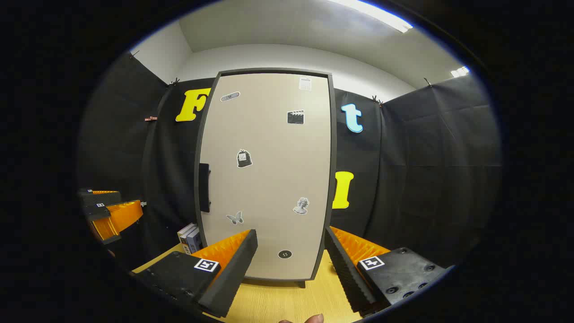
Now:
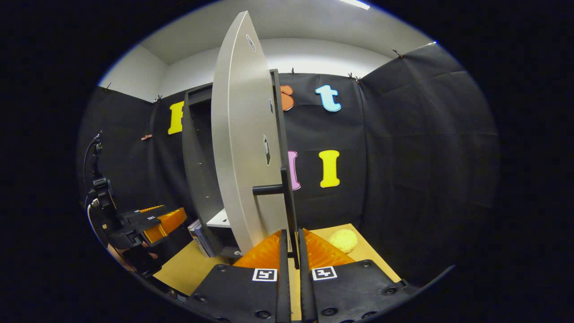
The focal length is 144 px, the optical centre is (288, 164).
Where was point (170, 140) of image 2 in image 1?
[175, 127]
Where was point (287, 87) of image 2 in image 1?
hidden
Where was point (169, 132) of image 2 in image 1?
[177, 118]
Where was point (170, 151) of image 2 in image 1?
[172, 140]
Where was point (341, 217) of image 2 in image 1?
hidden
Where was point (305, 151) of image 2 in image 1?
hidden
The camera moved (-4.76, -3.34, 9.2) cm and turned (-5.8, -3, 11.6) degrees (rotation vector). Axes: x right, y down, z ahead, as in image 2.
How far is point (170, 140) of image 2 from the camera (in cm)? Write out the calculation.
Match in image 1: (175, 127)
Lens distortion: too large to triangulate
Estimated depth ≈ 68.0 cm
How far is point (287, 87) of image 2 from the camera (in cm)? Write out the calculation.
Match in image 1: hidden, so can't triangulate
Estimated depth ≈ 101.7 cm
